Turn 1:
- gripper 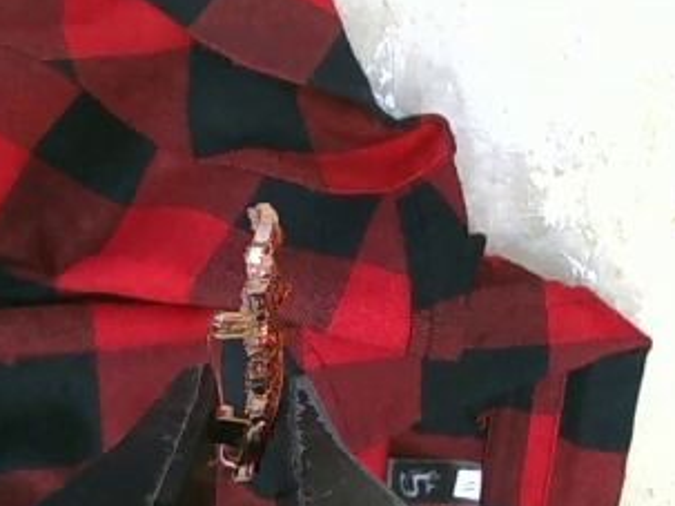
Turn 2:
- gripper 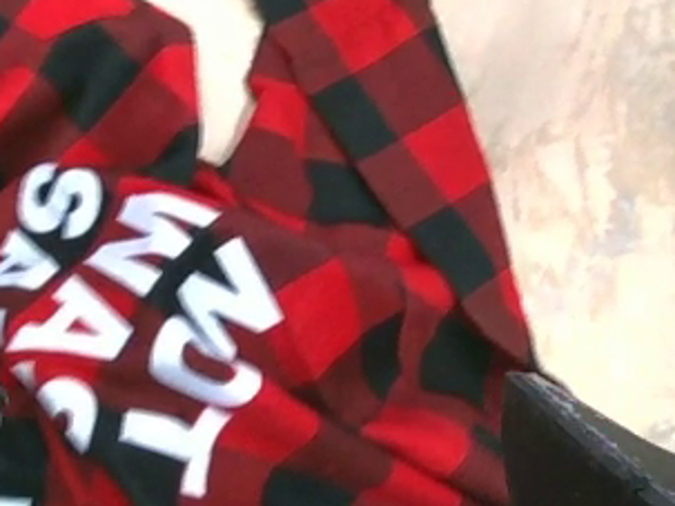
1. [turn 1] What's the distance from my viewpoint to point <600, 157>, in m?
0.291
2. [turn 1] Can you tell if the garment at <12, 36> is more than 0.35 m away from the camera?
nope
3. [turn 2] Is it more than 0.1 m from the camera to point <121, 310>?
yep
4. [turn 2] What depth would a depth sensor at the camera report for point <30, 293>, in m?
0.291
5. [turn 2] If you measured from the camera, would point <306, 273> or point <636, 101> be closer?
point <306, 273>
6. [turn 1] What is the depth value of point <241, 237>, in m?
0.247
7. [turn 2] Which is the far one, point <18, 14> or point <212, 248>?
point <18, 14>
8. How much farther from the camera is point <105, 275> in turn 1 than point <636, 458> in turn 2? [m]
0.133
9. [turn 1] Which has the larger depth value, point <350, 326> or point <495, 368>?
point <495, 368>
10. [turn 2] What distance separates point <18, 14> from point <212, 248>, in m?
0.158
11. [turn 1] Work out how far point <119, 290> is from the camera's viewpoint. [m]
0.238
